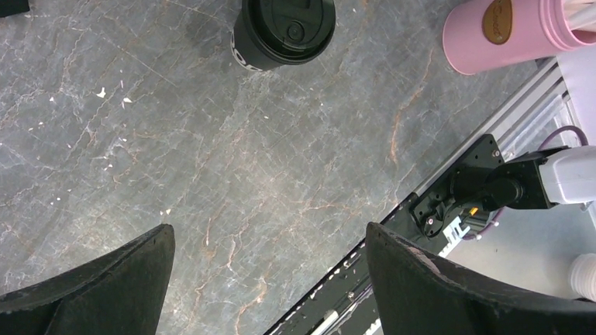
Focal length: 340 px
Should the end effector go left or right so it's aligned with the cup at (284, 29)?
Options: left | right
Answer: right
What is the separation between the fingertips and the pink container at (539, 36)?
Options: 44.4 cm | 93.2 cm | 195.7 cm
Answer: 44.4 cm
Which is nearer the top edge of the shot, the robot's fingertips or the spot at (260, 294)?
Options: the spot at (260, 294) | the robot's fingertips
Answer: the robot's fingertips
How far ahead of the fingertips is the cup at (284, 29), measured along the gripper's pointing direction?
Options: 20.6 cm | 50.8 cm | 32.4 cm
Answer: 20.6 cm
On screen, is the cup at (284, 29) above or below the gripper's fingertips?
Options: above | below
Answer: above
